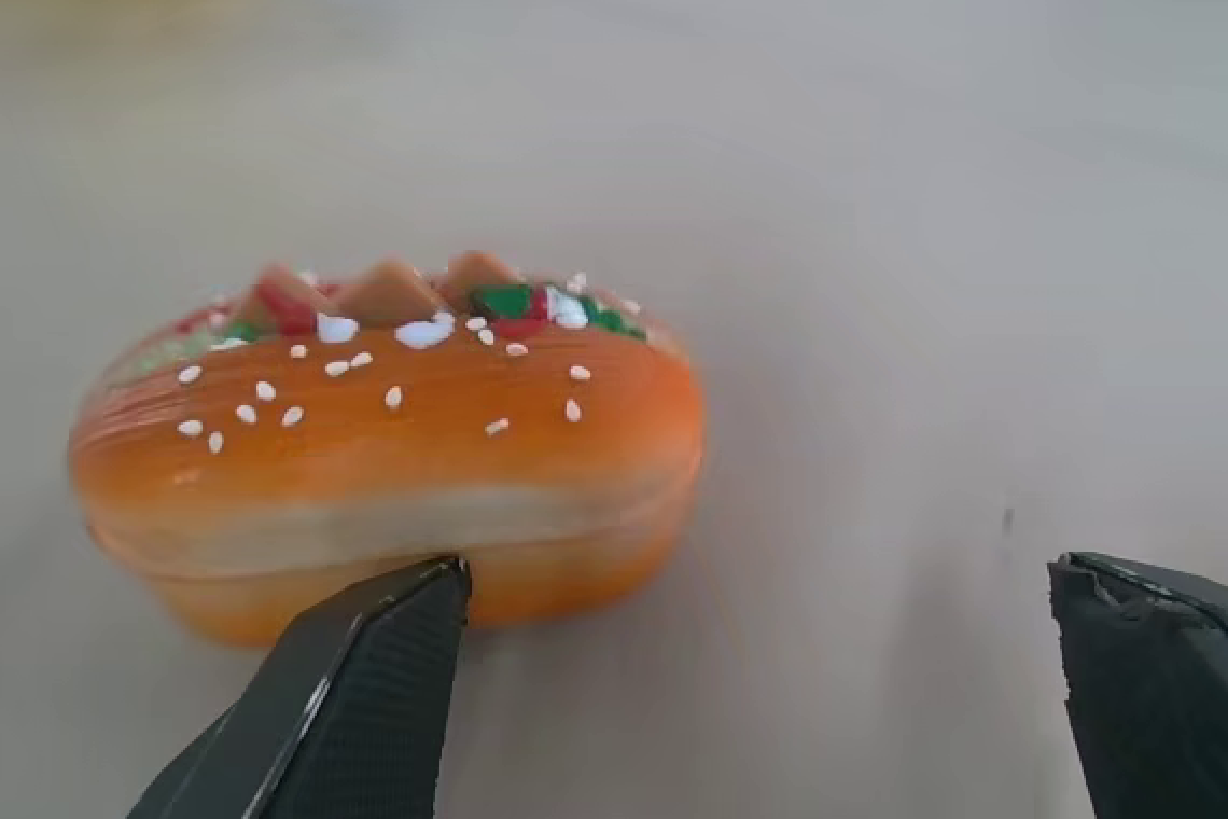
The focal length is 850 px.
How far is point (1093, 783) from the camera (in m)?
0.087
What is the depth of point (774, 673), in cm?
11.8
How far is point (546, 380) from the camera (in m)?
0.103
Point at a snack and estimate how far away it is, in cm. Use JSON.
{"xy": [386, 457], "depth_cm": 9.8}
